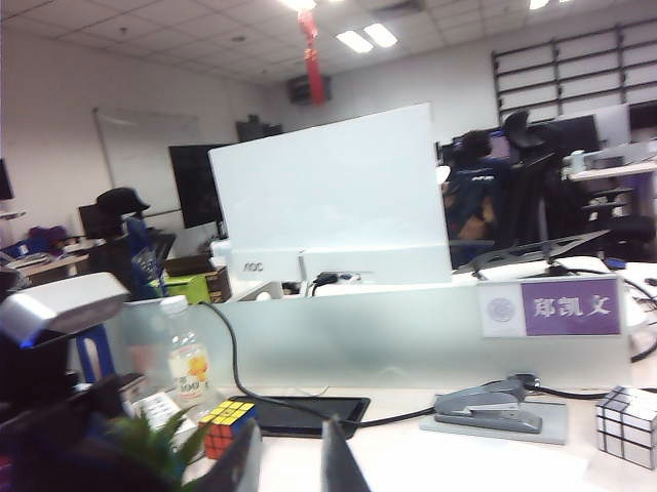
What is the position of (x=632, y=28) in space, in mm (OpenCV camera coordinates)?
(3420, -2483, 5340)

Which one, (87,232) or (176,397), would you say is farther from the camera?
(87,232)

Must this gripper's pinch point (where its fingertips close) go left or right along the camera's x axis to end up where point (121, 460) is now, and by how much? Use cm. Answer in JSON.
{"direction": "left", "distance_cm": 10.8}

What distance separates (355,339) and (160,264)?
1.852ft

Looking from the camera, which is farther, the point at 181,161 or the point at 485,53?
the point at 485,53

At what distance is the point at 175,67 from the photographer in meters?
5.72

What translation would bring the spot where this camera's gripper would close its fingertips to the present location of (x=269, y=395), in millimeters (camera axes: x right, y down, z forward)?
(-106, 231, 735)

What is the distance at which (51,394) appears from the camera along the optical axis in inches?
11.72

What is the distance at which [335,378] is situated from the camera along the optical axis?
820mm

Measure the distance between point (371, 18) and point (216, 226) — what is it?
295.6 centimetres

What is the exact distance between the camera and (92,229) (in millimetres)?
4337

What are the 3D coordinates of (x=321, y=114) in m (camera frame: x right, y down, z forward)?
(-0.176, -1.821, 6.521)

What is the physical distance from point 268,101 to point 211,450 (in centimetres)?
648.6

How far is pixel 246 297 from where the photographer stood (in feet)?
4.27

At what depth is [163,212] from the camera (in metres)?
5.32

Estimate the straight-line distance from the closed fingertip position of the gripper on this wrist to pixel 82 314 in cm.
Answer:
21.7

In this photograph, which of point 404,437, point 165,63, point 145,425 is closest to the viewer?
point 145,425

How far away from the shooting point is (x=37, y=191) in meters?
4.15

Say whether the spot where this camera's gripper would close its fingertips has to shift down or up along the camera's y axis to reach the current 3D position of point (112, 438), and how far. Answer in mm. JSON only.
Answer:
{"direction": "down", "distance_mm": 75}

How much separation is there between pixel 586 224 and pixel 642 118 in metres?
1.47

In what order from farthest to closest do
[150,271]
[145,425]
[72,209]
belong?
[72,209] > [150,271] > [145,425]

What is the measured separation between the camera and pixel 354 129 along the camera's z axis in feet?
2.83

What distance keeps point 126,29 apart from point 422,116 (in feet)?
15.68

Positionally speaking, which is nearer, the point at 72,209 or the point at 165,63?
the point at 72,209

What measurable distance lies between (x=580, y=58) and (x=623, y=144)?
7.426ft

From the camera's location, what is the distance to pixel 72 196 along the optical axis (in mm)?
4436

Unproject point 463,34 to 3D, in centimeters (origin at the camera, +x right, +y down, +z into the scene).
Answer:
(166.4, -271.5, 605.2)
